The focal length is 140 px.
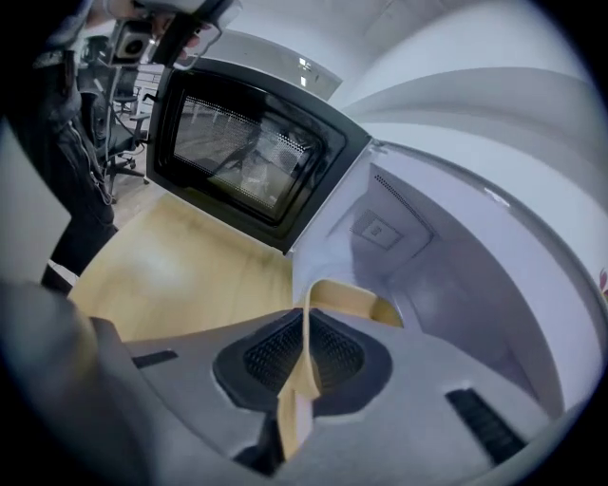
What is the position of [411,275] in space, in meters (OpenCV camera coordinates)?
(0.265, 0.092, 0.303)

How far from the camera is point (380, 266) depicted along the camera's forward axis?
325 millimetres

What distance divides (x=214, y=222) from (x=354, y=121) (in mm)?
277

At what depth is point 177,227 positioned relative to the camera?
19.8cm

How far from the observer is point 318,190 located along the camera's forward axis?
0.196 metres

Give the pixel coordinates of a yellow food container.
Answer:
(352, 303)

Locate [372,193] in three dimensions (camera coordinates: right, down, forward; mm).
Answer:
(99, -67, 193)

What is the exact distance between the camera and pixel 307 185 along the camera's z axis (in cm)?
19.7

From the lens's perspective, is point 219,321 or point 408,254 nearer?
point 219,321

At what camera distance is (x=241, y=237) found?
0.258 meters

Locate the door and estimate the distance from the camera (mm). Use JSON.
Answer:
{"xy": [247, 152], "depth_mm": 185}

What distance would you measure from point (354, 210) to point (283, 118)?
16.6 cm

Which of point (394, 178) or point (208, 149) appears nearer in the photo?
point (394, 178)

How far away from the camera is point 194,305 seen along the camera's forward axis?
0.481 feet

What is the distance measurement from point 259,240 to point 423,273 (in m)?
0.377

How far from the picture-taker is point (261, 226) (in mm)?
243

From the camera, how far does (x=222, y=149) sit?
0.181 meters

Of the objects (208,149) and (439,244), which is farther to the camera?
(439,244)

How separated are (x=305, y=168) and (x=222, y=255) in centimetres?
18.6
